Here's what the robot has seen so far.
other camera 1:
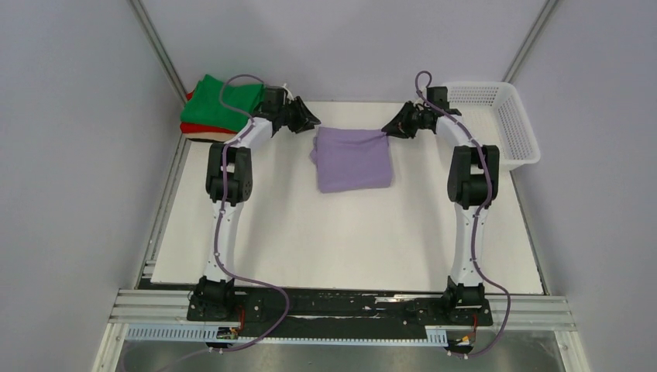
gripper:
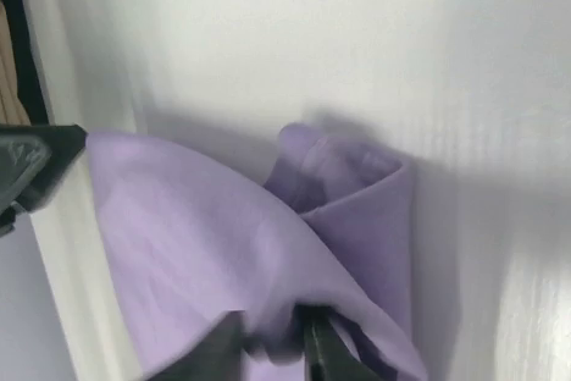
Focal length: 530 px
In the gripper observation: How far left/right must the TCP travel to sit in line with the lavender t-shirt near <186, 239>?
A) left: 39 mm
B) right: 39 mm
A
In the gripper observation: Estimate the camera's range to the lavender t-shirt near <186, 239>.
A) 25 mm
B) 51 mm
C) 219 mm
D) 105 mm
C
